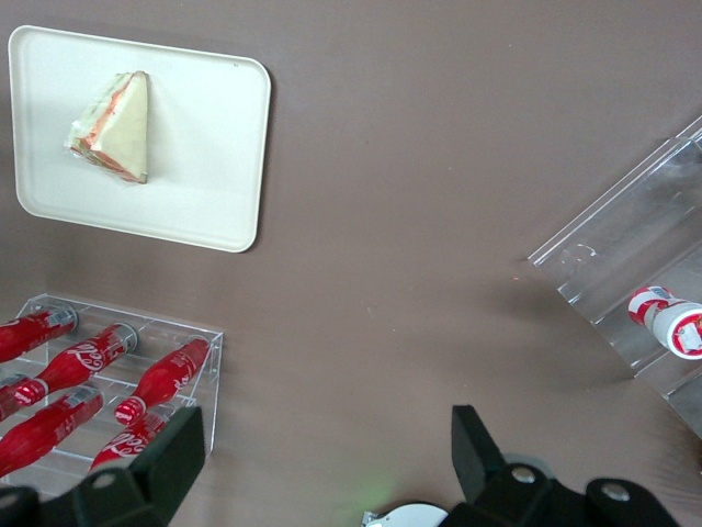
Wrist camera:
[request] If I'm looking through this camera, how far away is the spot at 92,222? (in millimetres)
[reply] 634 millimetres
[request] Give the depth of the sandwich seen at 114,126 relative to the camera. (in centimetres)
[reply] 52.8 centimetres
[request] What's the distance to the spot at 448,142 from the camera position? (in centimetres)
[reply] 56.6 centimetres
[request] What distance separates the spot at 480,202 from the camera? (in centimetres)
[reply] 58.2 centimetres
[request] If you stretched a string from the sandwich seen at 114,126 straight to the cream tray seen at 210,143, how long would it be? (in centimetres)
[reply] 11.2 centimetres
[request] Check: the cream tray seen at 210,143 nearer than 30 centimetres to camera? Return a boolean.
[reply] False
